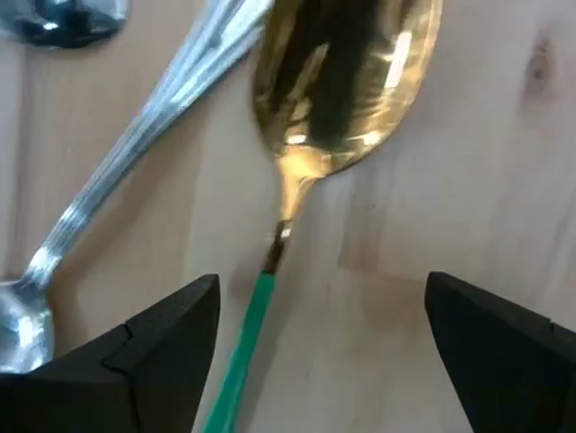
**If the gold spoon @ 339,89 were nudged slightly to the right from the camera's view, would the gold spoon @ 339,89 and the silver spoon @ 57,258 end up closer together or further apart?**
further apart

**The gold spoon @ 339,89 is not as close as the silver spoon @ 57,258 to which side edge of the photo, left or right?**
left

